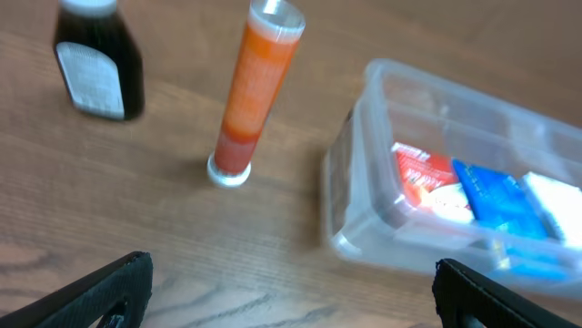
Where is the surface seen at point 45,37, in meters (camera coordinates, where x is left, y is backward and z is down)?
(0.214, -0.254, -0.110)

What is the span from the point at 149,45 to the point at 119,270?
276 millimetres

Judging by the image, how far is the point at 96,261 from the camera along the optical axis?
177 mm

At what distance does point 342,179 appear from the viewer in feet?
0.702

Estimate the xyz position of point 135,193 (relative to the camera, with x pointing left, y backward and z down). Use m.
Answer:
(0.111, -0.207, 0.020)

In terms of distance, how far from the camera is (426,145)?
295mm

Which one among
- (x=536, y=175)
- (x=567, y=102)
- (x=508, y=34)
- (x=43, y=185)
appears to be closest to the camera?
(x=43, y=185)

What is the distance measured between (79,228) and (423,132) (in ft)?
0.929

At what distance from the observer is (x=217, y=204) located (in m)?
0.224

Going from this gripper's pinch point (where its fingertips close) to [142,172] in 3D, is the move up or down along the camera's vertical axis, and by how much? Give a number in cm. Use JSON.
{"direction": "up", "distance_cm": 2.8}

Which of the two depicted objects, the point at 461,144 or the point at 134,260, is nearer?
the point at 134,260

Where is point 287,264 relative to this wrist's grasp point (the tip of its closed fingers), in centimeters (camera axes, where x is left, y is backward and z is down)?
(0.2, -12.1, 3.9)

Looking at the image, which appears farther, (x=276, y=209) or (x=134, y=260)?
(x=276, y=209)

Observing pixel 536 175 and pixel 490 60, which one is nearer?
pixel 536 175

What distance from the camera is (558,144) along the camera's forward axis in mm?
274

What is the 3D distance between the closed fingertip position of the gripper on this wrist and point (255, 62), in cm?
9.9

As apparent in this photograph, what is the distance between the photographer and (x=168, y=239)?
7.80 inches

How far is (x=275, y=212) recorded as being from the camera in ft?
0.775

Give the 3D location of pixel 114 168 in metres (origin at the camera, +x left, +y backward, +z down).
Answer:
(0.129, -0.212, 0.002)

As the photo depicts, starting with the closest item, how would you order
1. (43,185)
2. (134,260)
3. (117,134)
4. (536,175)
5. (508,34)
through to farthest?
(134,260) → (43,185) → (117,134) → (536,175) → (508,34)

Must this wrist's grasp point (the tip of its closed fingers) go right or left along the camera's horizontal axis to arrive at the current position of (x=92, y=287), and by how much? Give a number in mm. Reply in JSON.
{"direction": "left", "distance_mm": 46}

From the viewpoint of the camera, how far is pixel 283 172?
10.27 inches

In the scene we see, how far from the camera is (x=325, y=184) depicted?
26.6 cm

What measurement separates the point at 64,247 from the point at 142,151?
8.1 centimetres

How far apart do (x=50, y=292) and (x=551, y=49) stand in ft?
2.655

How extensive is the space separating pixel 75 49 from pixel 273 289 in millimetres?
198
